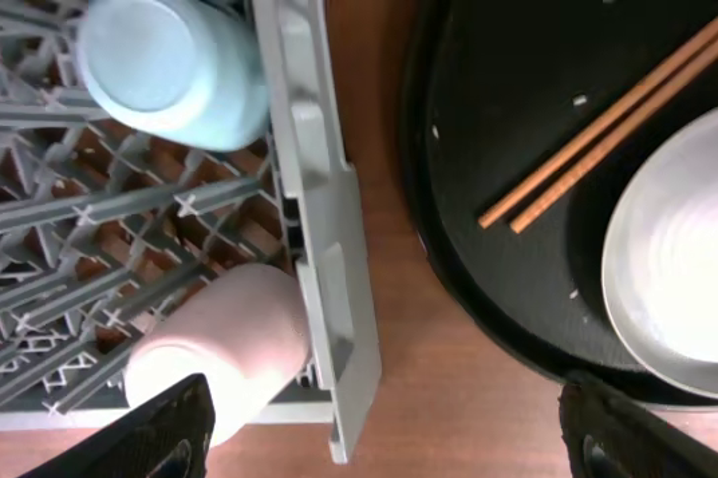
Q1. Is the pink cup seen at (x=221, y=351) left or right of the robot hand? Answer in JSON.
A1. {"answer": "left"}

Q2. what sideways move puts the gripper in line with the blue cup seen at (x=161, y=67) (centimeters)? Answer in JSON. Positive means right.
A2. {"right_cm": -9.1}

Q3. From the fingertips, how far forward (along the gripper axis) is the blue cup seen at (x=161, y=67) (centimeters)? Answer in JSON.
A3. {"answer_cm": 11.4}

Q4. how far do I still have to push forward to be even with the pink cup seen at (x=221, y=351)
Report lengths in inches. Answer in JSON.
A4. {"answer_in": 2.9}

